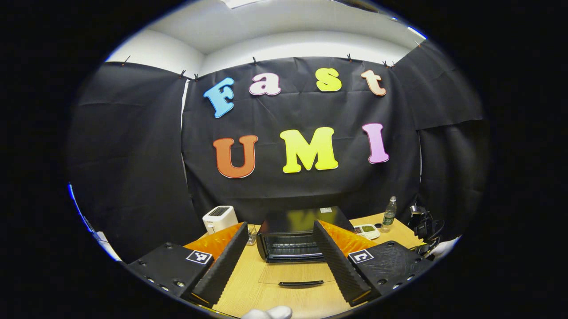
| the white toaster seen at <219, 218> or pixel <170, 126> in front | white toaster seen at <219, 218> |
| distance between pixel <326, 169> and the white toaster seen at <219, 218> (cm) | 65.2 |
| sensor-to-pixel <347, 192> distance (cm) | 78.1 |
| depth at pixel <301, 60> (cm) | 82.0 |
